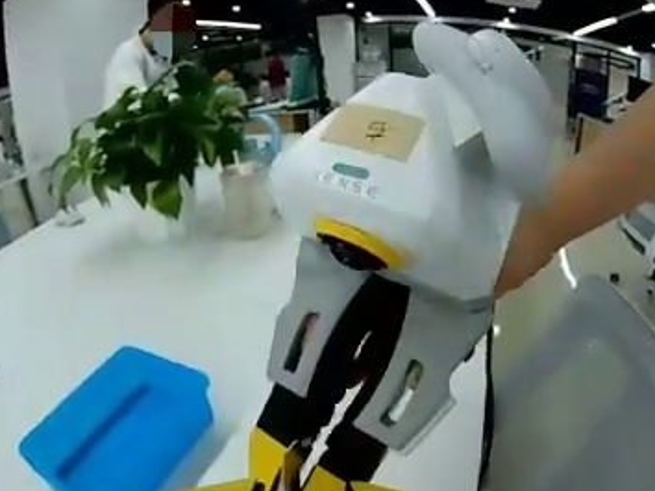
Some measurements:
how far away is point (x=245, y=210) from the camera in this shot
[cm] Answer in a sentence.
The camera is 70.1 cm from point (x=245, y=210).
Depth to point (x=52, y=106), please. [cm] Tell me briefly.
Somewhere near 230.4 cm.
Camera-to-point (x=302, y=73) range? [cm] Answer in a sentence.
It's about 185.9 cm away.
